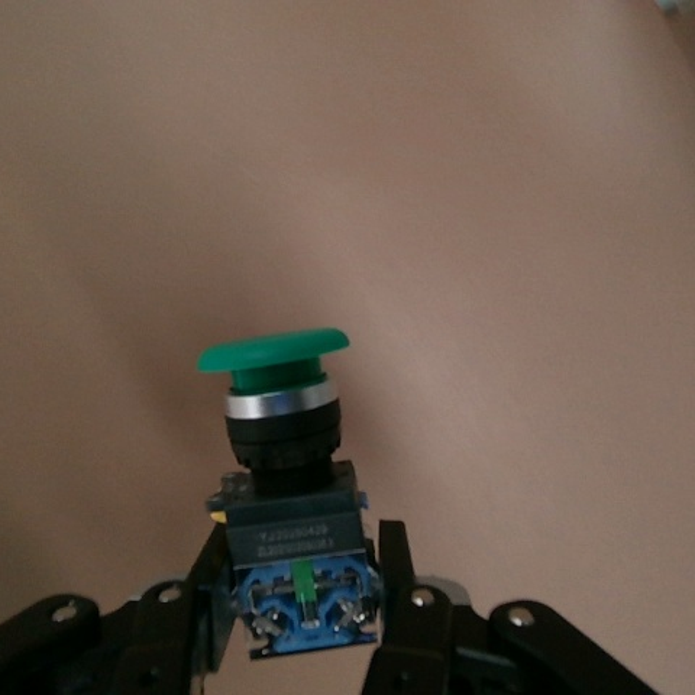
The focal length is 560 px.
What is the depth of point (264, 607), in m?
0.13
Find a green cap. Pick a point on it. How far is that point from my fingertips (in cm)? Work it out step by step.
Where the fingertips would meet: at (314, 553), depth ≈ 16.4 cm
Green cap: at (274, 354), depth ≈ 12.8 cm
Forward = object depth - fingertip depth = 12.8 - 16.4 = -3.6 cm
Right of the fingertips ≈ -0.7 cm
Down from the fingertips ≈ -5.9 cm
Distance = √(forward² + right² + down²) = √((-3.6)² + (-0.7)² + (-5.9)²) = 6.9 cm
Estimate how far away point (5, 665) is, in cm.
9.6
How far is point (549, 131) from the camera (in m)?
0.30
